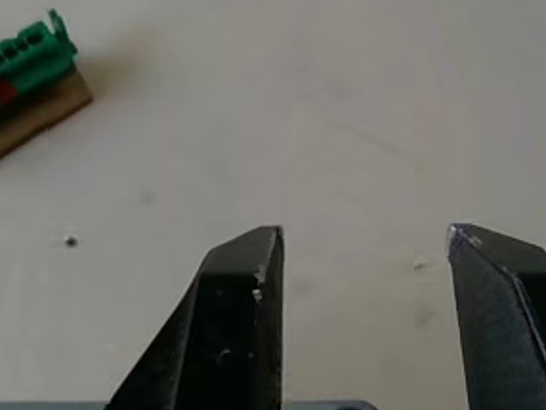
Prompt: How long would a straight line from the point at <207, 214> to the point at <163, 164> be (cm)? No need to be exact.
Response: 2

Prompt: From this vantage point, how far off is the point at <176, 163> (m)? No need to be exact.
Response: 0.20

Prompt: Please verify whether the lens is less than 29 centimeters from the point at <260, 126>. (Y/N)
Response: Y

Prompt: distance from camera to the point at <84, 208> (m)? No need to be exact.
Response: 0.19

